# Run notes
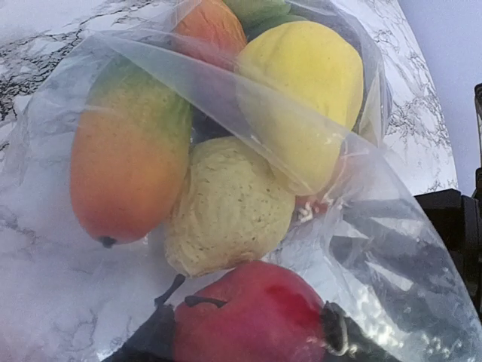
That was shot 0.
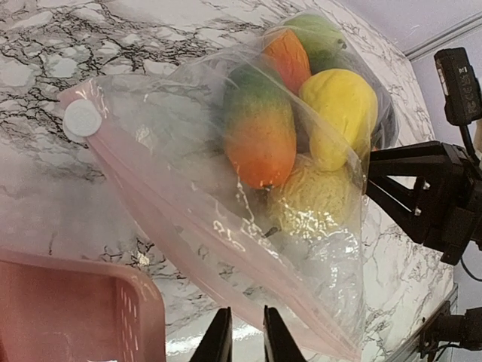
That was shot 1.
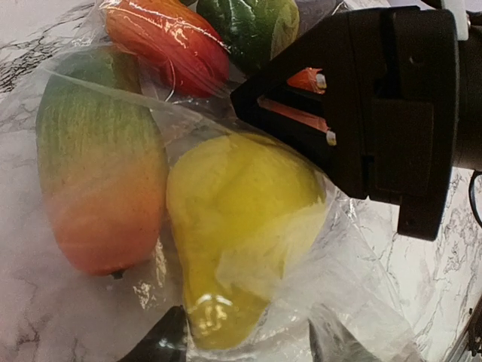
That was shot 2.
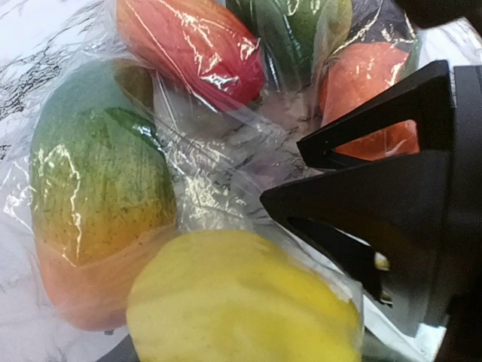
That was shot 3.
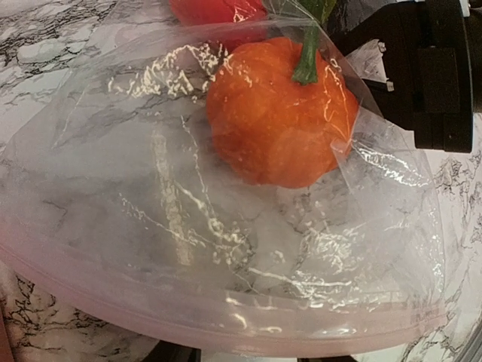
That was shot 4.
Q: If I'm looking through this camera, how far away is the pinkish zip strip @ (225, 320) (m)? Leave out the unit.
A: 0.118
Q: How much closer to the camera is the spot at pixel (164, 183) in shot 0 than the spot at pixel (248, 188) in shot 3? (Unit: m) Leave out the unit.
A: 0.021
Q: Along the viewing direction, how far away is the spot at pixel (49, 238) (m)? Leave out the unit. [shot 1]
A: 0.136
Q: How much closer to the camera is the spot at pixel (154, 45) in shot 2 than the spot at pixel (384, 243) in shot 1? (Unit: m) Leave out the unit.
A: 0.204
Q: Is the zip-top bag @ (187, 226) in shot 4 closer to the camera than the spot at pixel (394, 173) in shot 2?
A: No
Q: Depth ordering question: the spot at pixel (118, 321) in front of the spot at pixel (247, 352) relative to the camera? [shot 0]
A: No
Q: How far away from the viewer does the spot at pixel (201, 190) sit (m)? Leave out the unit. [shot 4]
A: 0.134
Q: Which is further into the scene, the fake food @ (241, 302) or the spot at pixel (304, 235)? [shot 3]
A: spot at pixel (304, 235)
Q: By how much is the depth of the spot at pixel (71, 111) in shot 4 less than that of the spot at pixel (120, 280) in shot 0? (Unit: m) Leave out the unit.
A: 0.021
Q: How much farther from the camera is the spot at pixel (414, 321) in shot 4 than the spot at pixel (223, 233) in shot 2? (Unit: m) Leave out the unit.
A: 0.076
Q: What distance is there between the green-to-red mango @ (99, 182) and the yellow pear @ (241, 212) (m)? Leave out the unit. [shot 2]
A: 0.051
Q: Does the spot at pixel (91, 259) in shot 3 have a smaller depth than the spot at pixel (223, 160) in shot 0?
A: Yes
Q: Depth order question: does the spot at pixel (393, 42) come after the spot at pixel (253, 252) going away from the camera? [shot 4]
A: No
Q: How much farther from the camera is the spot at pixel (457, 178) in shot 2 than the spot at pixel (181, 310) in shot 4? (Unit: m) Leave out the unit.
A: 0.206
